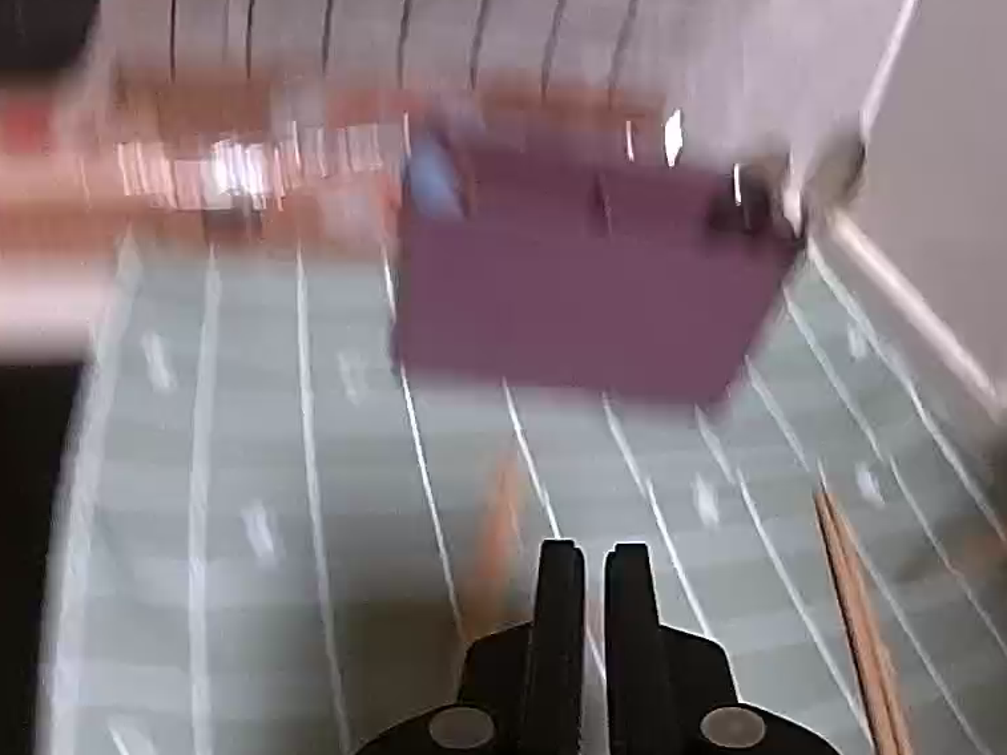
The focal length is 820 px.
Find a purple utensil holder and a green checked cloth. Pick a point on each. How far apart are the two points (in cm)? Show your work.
Purple utensil holder: at (577, 270), depth: about 36.1 cm
Green checked cloth: at (274, 509), depth: about 31.4 cm
Difference across the image: about 15.9 cm
Depth difference = 36.1 - 31.4 = 4.7 cm
Total distance = sqrt(difference across the image^2 + depth difference^2) = sqrt(15.9^2 + 4.7^2) = 16.6 cm
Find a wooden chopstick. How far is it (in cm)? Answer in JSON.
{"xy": [873, 666], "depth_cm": 31.8}
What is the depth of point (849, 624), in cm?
33.6
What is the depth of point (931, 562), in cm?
37.7
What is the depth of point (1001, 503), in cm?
39.6
